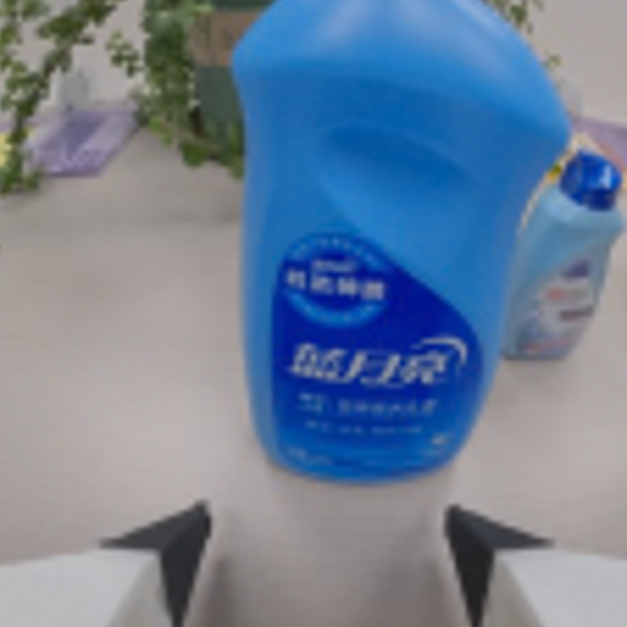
Query: Depth of the large blue bottle at 380,235 from the viewer, in millimetres?
Result: In camera coordinates, the large blue bottle at 380,235 has a depth of 110mm.
Query: How far is the spot at pixel 624,457 located from the small blue bottle at 568,258, in millimetres?
Result: The vector from the spot at pixel 624,457 to the small blue bottle at 568,258 has a length of 100mm.
Query: what is distance of the spot at pixel 479,346 to the camera
In millimetres, please.
Result: The spot at pixel 479,346 is at a depth of 138mm.
Query: Figure out whether the spot at pixel 624,457 or the spot at pixel 13,180 is nearer the camera.
Result: The nearer to the camera, of the spot at pixel 13,180 and the spot at pixel 624,457, is the spot at pixel 624,457.
Query: How far back from the spot at pixel 324,30 is the spot at pixel 269,391 along the optical axis, in millimetres?
Result: The spot at pixel 269,391 sits deeper in the scene than the spot at pixel 324,30, by 75mm.
Query: farther from camera: the small blue bottle at 568,258 than the spot at pixel 368,346?
Result: Yes.
Query: Work out how far the spot at pixel 97,86 is from the camera's viewpoint. In millimetres, please.
Result: The camera is separated from the spot at pixel 97,86 by 542mm.
